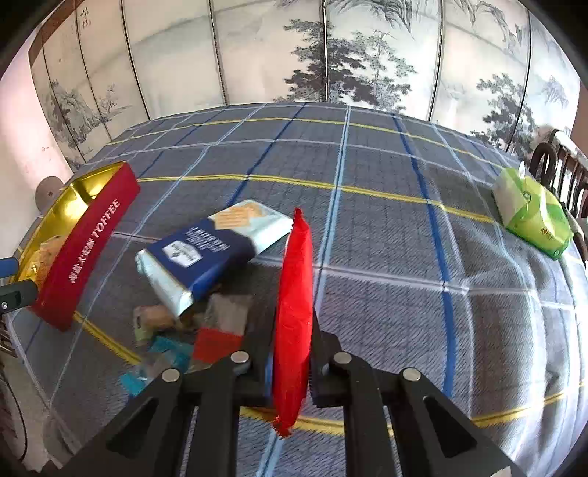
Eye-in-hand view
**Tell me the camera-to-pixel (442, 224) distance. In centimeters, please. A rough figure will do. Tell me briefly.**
The camera is 19 cm from pixel (442, 224).

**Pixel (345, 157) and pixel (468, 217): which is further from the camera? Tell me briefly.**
Pixel (345, 157) is farther.

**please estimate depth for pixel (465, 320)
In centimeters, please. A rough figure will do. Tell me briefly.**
13 cm from the camera.

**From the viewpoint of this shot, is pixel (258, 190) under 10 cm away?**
no

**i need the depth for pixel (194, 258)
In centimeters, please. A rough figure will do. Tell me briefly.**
It's roughly 13 cm from the lens.

